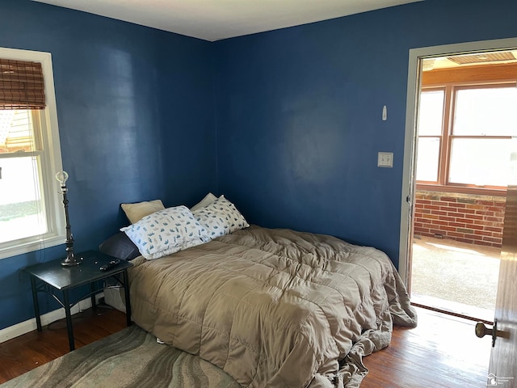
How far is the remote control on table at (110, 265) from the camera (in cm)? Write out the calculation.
Opposite edges: (100, 270), (120, 259)
Actual span ~ 16.1 cm
Apparent span = sqrt((120 - 100)**2 + (270 - 259)**2) = 23 px
Focal length ~ 380 px
Distance = focal length * actual span / apparent span = 380 * 16.1 / 23 = 266.0 cm
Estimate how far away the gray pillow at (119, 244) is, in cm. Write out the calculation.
Opposite edges: (110, 236), (131, 260)
Actual span ~ 25.3 cm
Apparent span = sqrt((131 - 110)**2 + (260 - 236)**2) = 32 px
Distance = focal length * actual span / apparent span = 380 * 25.3 / 32 = 300.4 cm
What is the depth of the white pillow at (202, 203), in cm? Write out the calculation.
Opposite edges: (192, 212), (213, 194)
Actual span ~ 27.9 cm
Apparent span = sqrt((213 - 192)**2 + (212 - 194)**2) = 28 px
Distance = focal length * actual span / apparent span = 380 * 27.9 / 28 = 378.6 cm
